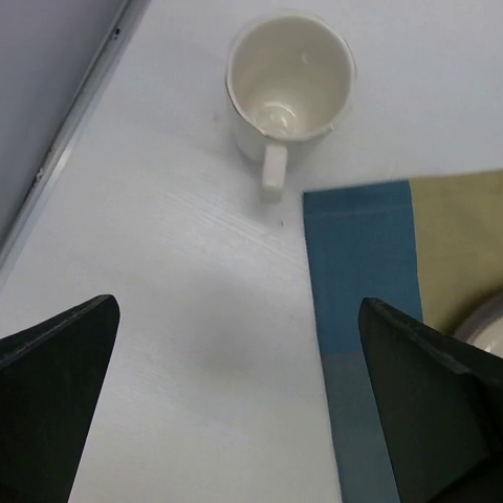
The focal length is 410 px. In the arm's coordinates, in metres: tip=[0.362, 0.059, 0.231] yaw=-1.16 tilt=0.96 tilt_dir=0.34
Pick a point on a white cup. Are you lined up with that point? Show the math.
White cup: pixel (289, 79)
Where the gripper would land if lowered straight down: (223, 295)
Error right in the image: about 0.046 m
Error up in the image: about 0.169 m
Image right, in the arm's axes = (cos(yaw), sin(yaw)) = (cos(-1.16), sin(-1.16)) = (0.399, -0.917)
Image up, in the arm's axes = (-sin(yaw), cos(yaw)) = (0.917, 0.399)
Move = error right * image right + error up * image up = 0.046 * (0.399, -0.917) + 0.169 * (0.917, 0.399) = (0.173, 0.025) m
New position = tip + move = (0.362, 0.059) + (0.173, 0.025) = (0.535, 0.084) m
Length of the move = sqrt(0.173^2 + 0.025^2) = 0.175 m
Lined up (within 0.02 m)? 0.175 >= 0.02, so no
